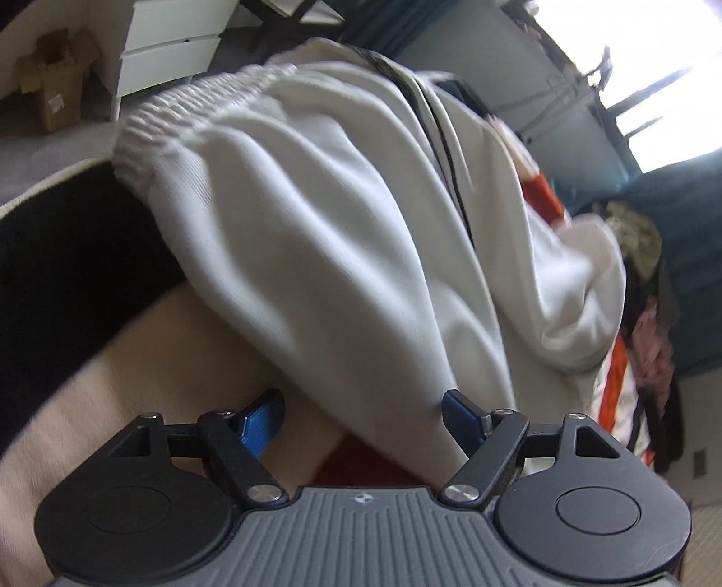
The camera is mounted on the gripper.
Using depth, how far is the point at (217, 280) from the point at (468, 106)?
Approx. 49.1 cm
How far away does the point at (594, 272) sit from the point where this was shot?
Approx. 27.8 cm
Range to the point at (134, 393)?
Approx. 10.7 cm
